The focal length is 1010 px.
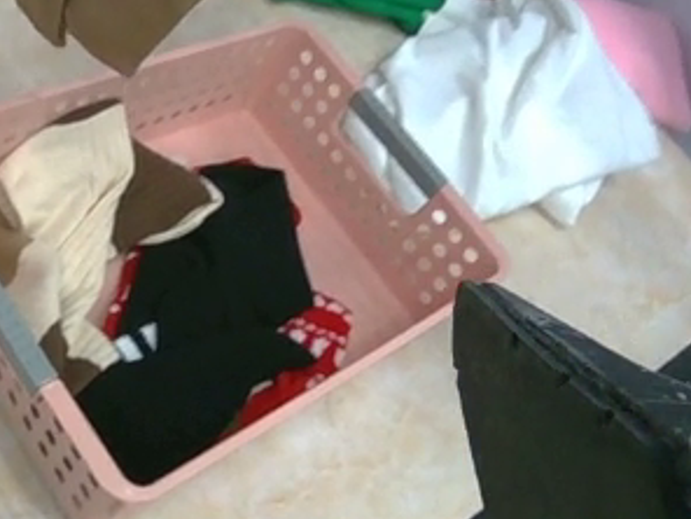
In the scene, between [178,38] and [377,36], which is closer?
[178,38]

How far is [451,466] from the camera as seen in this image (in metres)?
0.621

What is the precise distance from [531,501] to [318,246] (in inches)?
21.02

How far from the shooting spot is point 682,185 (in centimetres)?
90.3

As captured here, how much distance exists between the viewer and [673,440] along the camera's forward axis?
0.096 m

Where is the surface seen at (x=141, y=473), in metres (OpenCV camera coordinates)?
(-0.098, 0.101, 0.480)

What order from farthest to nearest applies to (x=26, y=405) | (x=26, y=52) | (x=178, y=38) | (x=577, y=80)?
(x=577, y=80) → (x=178, y=38) → (x=26, y=52) → (x=26, y=405)

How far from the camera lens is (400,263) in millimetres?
654

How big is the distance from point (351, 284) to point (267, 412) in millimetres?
158

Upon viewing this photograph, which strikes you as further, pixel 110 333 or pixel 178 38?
pixel 178 38

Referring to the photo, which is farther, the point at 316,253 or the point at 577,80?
the point at 577,80

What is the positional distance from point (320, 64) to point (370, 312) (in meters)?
0.159

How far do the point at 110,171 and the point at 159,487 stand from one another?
0.648 ft

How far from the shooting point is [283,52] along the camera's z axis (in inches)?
25.67

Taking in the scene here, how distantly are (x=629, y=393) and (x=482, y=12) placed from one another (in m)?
0.784

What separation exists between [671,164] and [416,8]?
26.0 cm

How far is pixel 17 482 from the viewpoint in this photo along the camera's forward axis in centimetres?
48.2

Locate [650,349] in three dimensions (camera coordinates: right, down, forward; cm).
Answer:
(20.8, 6.1, 76.4)

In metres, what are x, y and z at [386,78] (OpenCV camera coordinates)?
(0.027, -0.135, 0.758)

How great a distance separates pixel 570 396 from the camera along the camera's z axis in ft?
0.375

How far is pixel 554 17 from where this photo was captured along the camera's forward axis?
0.815 meters

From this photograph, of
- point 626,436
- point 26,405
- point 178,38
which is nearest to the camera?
point 626,436

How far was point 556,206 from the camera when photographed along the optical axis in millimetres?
781
